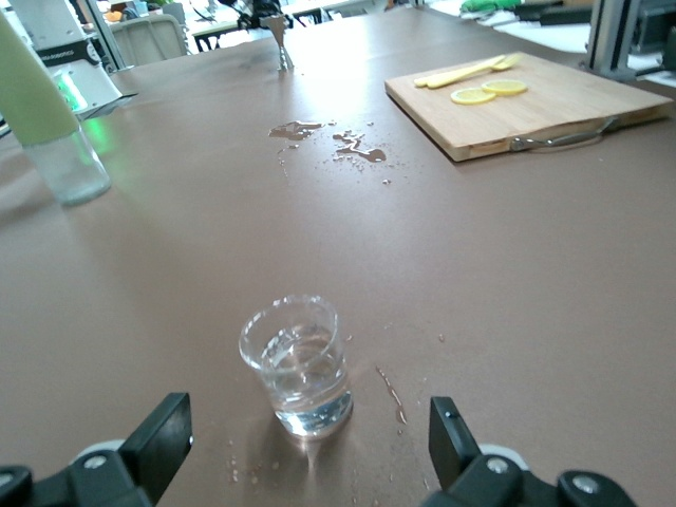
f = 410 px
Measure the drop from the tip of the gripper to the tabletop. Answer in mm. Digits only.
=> 58
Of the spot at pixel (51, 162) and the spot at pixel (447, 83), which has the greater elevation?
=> spot at pixel (51, 162)
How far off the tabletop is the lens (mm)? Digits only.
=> 199
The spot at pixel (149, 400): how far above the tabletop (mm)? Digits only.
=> 0
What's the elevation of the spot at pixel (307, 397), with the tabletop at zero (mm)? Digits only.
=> 31
